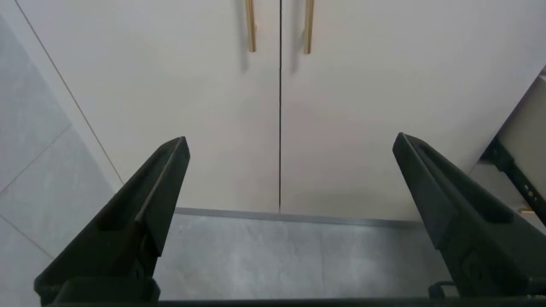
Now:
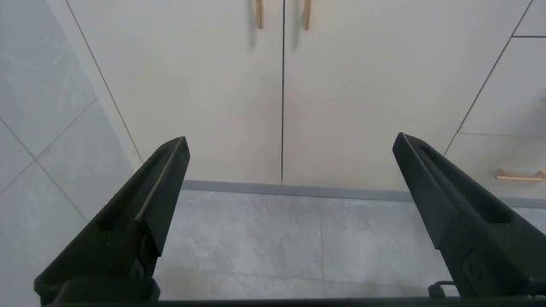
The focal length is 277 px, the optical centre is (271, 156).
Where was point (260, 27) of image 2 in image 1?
[253, 50]
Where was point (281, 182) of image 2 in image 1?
[278, 211]
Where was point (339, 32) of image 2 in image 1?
[345, 56]
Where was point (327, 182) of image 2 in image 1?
[329, 212]
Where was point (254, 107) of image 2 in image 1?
[248, 136]
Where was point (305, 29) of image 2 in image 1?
[306, 53]
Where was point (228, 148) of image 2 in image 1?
[219, 177]
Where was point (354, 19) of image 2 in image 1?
[364, 41]
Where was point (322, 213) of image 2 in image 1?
[324, 242]
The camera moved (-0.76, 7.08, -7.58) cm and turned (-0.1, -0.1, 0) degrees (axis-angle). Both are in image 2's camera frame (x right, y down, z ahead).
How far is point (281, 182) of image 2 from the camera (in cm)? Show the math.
In image 1: (278, 211)
Lens distortion: small
Without the rotation = (278, 211) rotated by (0.1, 0.1, 0) degrees = (278, 211)
Disparity in y = 211 − 182 = 29 px
Pixels from centre = 211 − 156 = 55 px
Depth = (focal length × move down − pixels from centre × move ahead) ÷ disparity = (277 × 7.08 − 55 × (-7.58)) ÷ 29 = (1961.16 − (-416.9)) ÷ 29 = 2378.06 ÷ 29 = 82.0 cm
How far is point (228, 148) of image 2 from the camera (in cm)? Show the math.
In image 1: (219, 177)
Lens distortion: small
Without the rotation = (219, 177) rotated by (0.1, 0.1, 0) degrees = (220, 177)
Disparity in y = 177 − 148 = 29 px
Pixels from centre = 177 − 156 = 21 px
Depth = (focal length × move down − pixels from centre × move ahead) ÷ disparity = (277 × 7.08 − 21 × (-7.58)) ÷ 29 = (1961.16 − (-159.18)) ÷ 29 = 2120.34 ÷ 29 = 73.1 cm
